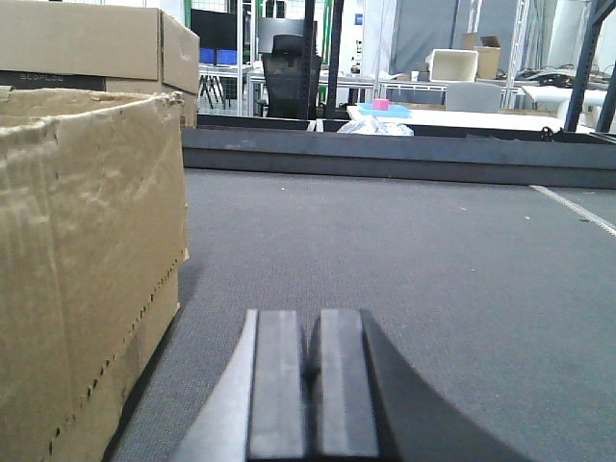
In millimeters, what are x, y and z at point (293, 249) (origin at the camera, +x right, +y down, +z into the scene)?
(-17, 43, 599)

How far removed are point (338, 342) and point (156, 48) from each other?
2.970 feet

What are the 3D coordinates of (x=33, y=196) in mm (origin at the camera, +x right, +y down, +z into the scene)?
(-107, -7, 187)

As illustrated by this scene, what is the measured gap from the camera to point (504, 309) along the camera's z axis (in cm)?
47.5

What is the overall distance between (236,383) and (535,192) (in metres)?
0.905

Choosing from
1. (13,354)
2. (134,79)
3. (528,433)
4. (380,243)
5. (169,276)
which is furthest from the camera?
(134,79)

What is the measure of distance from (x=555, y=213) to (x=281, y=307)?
52.5 centimetres

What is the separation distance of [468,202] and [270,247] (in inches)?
15.01

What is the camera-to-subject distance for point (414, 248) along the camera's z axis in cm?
61.7

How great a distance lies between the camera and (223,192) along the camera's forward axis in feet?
2.759

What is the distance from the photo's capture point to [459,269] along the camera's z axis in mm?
560

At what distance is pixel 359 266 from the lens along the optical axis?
55.9 centimetres

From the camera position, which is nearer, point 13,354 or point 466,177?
point 13,354

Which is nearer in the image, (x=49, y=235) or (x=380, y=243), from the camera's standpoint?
(x=49, y=235)

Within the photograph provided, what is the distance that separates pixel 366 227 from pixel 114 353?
0.448 m

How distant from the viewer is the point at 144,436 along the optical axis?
0.978ft

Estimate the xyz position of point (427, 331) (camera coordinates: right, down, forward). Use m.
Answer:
(0.113, 0.108, 0.444)

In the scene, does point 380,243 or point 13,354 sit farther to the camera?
point 380,243

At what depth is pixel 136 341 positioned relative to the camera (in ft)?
1.073

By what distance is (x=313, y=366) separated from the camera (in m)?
0.093

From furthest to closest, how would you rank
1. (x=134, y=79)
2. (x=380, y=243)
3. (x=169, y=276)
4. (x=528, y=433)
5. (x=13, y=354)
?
(x=134, y=79)
(x=380, y=243)
(x=169, y=276)
(x=528, y=433)
(x=13, y=354)

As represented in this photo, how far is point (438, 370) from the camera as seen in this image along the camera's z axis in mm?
402

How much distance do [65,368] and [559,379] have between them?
1.136 feet
